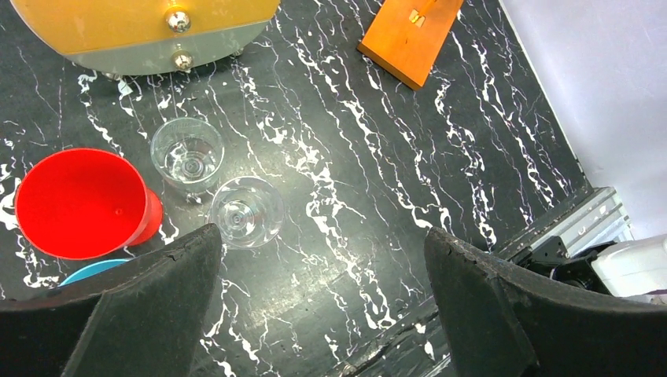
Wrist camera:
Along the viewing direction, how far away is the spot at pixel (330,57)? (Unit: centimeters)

51.9 cm

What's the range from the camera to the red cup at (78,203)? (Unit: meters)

0.299 m

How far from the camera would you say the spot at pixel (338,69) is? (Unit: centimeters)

52.2 cm

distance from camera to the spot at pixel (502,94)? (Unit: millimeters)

626 mm

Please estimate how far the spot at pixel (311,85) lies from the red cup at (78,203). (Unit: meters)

0.330 m

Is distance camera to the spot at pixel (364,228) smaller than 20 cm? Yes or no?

no

